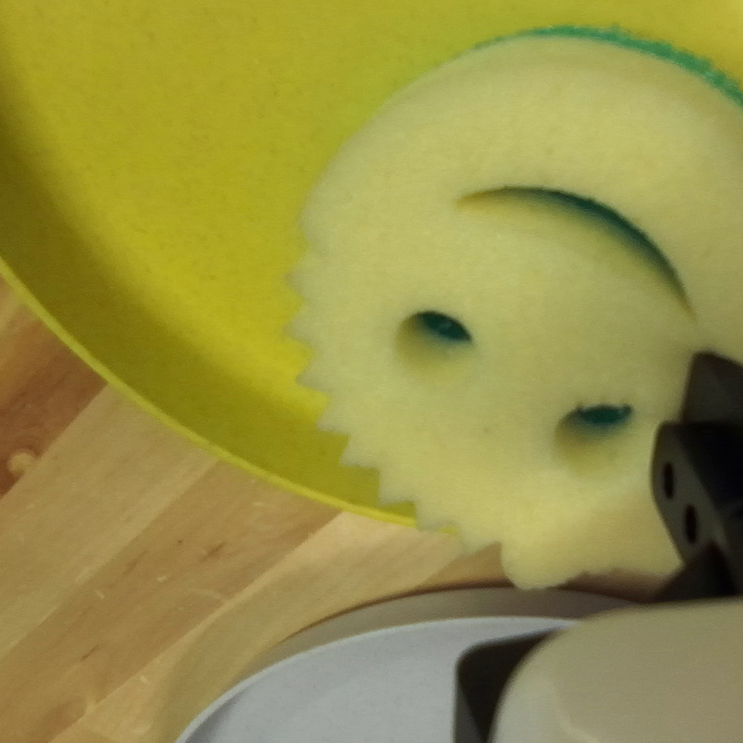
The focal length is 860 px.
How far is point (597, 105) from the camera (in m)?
0.128
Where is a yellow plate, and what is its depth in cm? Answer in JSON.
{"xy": [112, 194], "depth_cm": 18.9}
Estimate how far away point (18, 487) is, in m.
0.245
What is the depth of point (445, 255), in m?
0.146
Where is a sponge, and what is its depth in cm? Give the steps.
Location: (533, 290)
Opposite edges: (413, 504), (691, 68)
Size in pixels = sqrt((691 - 413)**2 + (504 - 68)**2) = 517 px
Physical size ~ 9.3 cm
Depth = focal length * physical size / size in pixels = 860 * 9.3 / 517 = 15.5 cm
